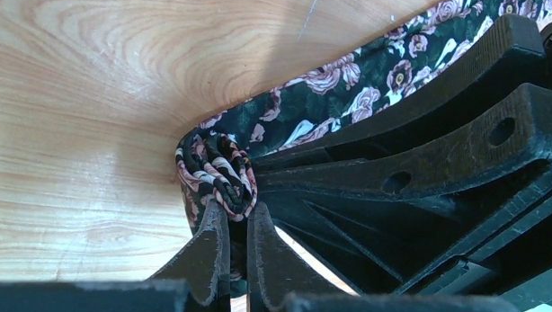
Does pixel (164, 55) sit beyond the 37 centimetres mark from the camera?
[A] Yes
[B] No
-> [B] No
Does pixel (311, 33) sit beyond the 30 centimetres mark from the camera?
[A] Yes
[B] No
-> [B] No
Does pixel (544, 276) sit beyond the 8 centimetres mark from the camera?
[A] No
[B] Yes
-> [B] Yes
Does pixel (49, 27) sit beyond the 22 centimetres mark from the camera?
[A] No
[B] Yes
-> [A] No
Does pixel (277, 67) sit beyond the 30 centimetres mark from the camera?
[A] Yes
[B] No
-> [B] No
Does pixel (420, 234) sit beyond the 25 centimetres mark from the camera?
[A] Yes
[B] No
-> [B] No
